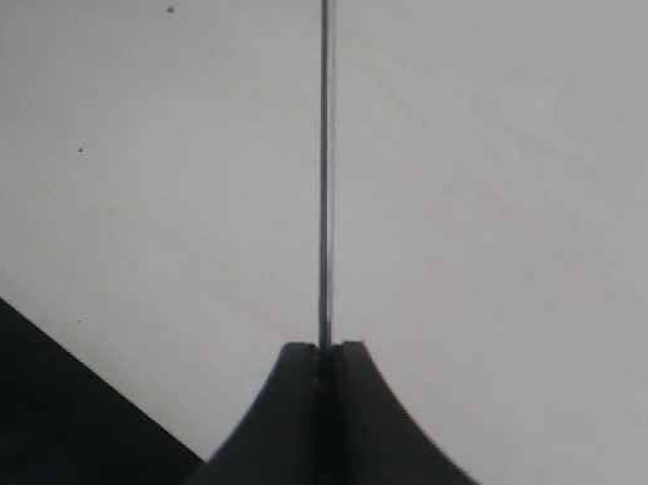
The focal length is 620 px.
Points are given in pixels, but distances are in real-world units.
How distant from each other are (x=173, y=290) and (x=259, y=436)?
8.66 inches

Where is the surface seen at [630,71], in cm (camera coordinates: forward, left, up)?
(23.4, -11.4, 6.4)

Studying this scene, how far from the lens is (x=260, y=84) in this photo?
0.268 metres

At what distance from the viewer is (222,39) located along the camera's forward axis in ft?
0.883

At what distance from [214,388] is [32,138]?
0.485 feet

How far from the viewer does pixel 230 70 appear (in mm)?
271

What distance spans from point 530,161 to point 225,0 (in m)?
0.145

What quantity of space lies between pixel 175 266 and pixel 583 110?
7.37 inches

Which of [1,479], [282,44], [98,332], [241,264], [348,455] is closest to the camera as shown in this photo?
[348,455]

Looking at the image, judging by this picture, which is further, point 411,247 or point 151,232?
point 151,232

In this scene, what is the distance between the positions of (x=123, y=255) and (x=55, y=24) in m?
0.111

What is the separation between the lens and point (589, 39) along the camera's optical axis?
0.235m

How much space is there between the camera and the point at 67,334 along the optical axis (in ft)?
1.024

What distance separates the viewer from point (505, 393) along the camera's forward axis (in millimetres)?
265

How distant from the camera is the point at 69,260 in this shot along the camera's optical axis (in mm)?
305

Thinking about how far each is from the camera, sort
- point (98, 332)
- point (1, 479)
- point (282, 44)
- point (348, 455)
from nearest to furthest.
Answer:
1. point (348, 455)
2. point (282, 44)
3. point (98, 332)
4. point (1, 479)

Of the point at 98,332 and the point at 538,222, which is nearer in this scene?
the point at 538,222

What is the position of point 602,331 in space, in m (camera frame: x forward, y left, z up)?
(0.252, -0.110, -0.035)

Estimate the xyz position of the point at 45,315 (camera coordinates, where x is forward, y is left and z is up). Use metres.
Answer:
(0.313, 0.139, -0.036)

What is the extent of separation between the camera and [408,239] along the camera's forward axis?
0.867 feet

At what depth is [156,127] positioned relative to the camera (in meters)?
0.283

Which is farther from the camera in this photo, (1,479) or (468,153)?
(1,479)

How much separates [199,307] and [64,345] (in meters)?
0.077
